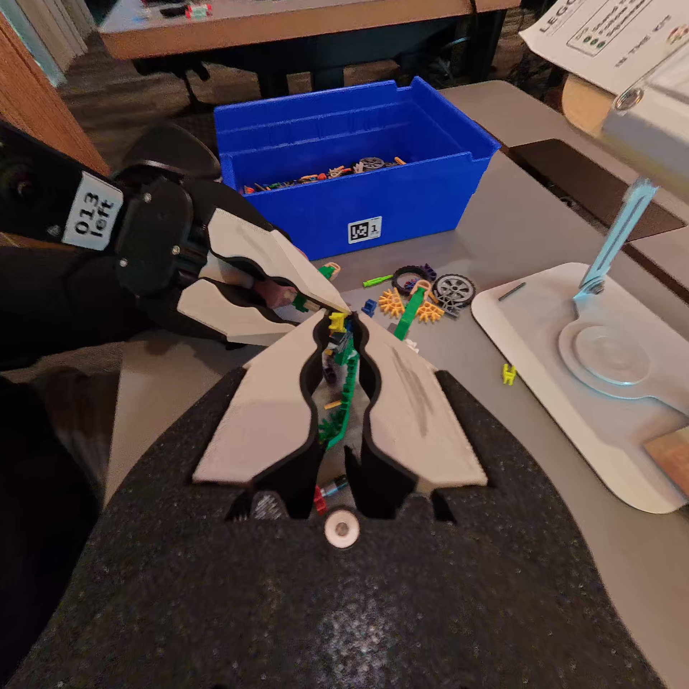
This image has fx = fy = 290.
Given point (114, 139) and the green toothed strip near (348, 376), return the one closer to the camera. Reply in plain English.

The closer one is the green toothed strip near (348, 376).

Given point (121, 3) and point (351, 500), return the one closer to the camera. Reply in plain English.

The closer one is point (351, 500).

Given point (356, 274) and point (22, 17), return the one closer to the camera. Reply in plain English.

The closer one is point (356, 274).

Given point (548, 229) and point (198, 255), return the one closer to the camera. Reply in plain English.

The closer one is point (198, 255).

